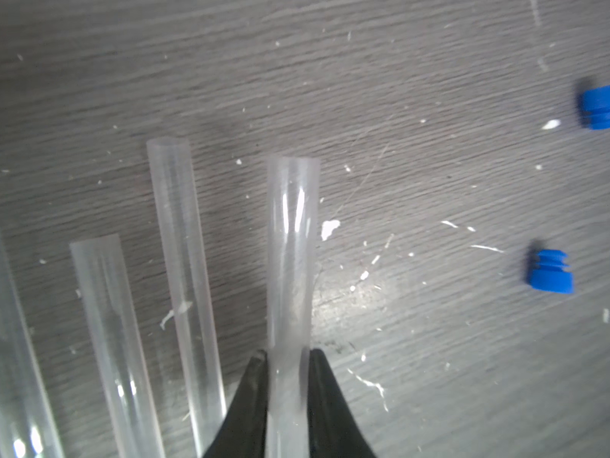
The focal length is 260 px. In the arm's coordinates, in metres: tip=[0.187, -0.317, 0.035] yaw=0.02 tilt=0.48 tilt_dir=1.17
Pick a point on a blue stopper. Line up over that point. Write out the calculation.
Blue stopper: at (552, 279)
Spot straight below the gripper: (268, 336)
Error right in the image ≈ 0.148 m
Error up in the image ≈ 0.020 m
Image right, in the arm's axes = (cos(yaw), sin(yaw)) = (cos(0.02), sin(0.02)) = (1.000, 0.020)
Image up, in the arm's axes = (-sin(yaw), cos(yaw)) = (-0.020, 1.000)
Move = error right * image right + error up * image up = 0.148 * (1.000, 0.020) + 0.020 * (-0.020, 1.000) = (0.148, 0.023) m
Target = tip + move = (0.187, -0.317) + (0.148, 0.023) = (0.335, -0.294) m
Distance to move = sqrt(0.148^2 + 0.023^2) = 0.150 m
Lined up already (within 0.02 m)? 0.150 >= 0.02, so no
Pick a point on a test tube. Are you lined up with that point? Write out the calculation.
Test tube: at (97, 253)
Spot straight below the gripper: (268, 336)
Error right in the image ≈ -0.070 m
Error up in the image ≈ 0.038 m
Image right, in the arm's axes = (cos(yaw), sin(yaw)) = (cos(0.02), sin(0.02)) = (1.000, 0.020)
Image up, in the arm's axes = (-sin(yaw), cos(yaw)) = (-0.020, 1.000)
Move = error right * image right + error up * image up = -0.070 * (1.000, 0.020) + 0.038 * (-0.020, 1.000) = (-0.071, 0.037) m
Target = tip + move = (0.187, -0.317) + (-0.071, 0.037) = (0.116, -0.280) m
Distance to move = sqrt((-0.071)^2 + 0.037^2) = 0.080 m
Lined up (within 0.02 m)? 0.080 >= 0.02, so no
